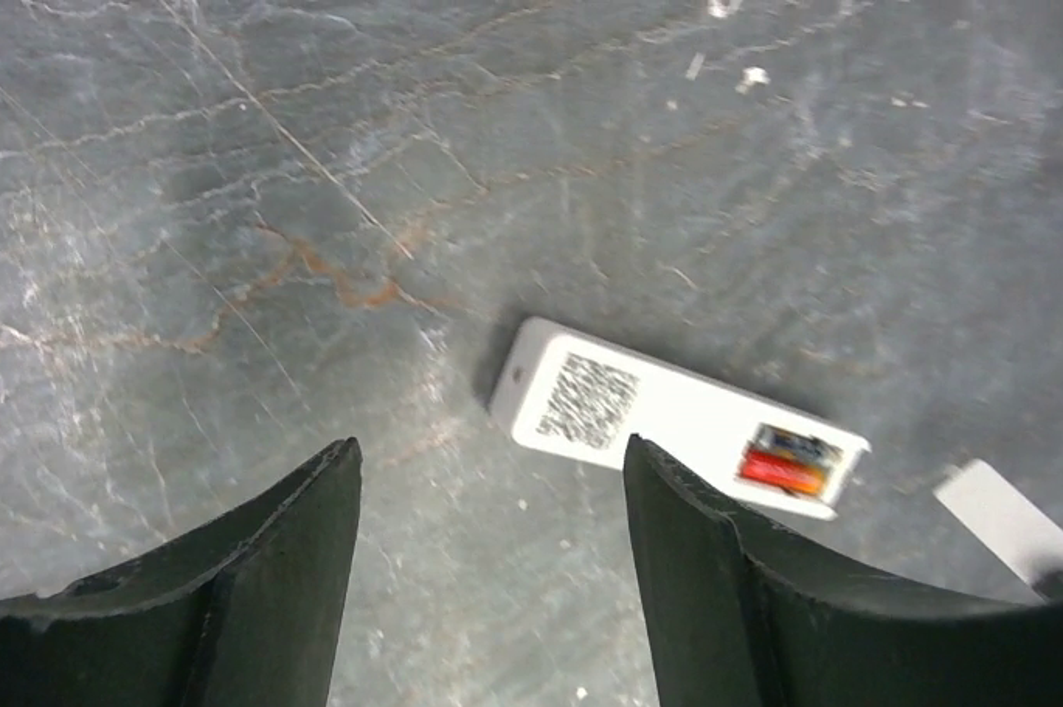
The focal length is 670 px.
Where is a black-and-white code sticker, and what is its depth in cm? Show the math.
Location: (595, 391)
Endpoints: (573, 442), (605, 365)
Size in the image = sqrt((605 - 573)^2 + (442 - 365)^2) = 83 px
Actual size ≈ 2.5 cm
Depth = focal length * actual size / size in the image = 670 * 2.5 / 83 = 20.2 cm
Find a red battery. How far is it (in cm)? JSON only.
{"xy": [778, 472], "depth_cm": 24.0}
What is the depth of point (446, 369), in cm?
20.0
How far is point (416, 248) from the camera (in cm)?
18.5
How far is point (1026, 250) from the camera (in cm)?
28.4
